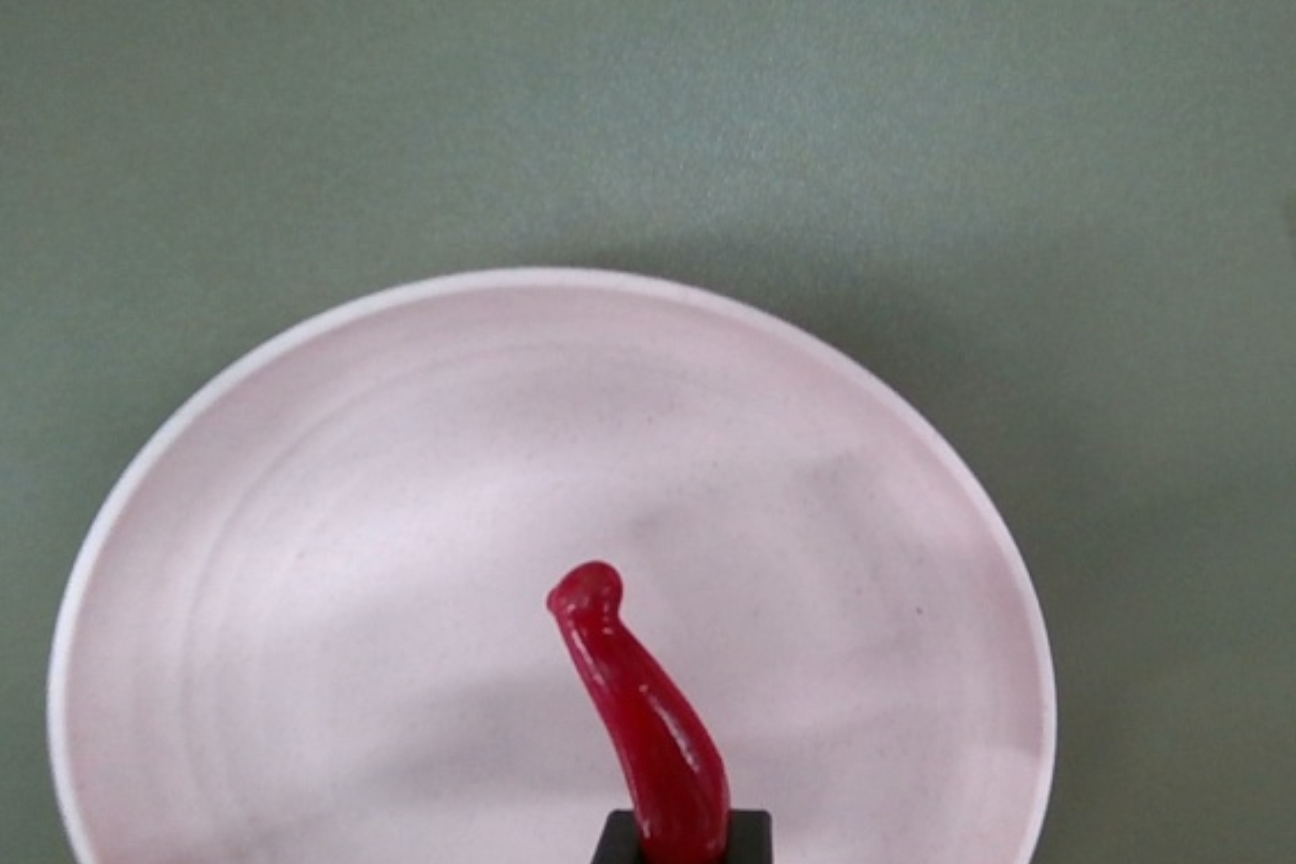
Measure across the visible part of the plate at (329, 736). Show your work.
Physical size ≈ 18.8 cm
Edge pixels: (50, 672), (1025, 578)
Size in the image = sqrt((1025 - 50)^2 + (672 - 578)^2) = 980 px
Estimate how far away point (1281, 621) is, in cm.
21.3
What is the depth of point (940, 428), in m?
0.195
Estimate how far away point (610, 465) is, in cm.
18.7
